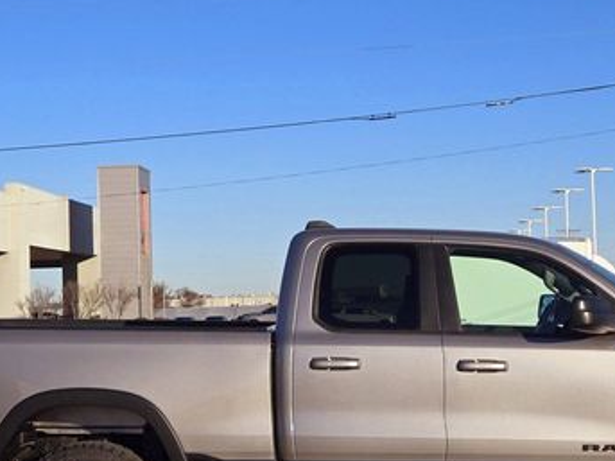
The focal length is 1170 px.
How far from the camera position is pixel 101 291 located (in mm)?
55611

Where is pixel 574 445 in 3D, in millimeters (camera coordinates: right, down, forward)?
(1398, 1128, 6097)

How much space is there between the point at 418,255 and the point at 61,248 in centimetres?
4801

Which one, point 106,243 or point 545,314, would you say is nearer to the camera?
point 545,314

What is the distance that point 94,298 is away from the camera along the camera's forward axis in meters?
55.0

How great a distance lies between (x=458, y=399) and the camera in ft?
20.2

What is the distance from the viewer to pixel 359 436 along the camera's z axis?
618 centimetres

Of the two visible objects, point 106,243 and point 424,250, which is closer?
point 424,250

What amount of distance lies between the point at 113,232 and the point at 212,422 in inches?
2049

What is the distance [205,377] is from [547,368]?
5.94 ft

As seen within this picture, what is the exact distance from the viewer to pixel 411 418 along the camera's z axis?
6168 mm

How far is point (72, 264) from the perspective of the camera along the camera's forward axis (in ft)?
193

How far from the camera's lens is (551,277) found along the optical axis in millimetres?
6605

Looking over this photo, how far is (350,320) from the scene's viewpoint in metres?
6.41

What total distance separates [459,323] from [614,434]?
0.99m

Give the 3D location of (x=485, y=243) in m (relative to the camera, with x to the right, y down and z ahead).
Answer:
(1.00, 0.07, 6.58)

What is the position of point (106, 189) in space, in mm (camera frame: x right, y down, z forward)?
(-9647, -1995, 57247)

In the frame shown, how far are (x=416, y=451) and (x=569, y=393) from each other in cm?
85

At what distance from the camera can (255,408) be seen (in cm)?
626

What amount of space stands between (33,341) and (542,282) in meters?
2.82

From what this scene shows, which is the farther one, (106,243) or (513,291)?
(106,243)
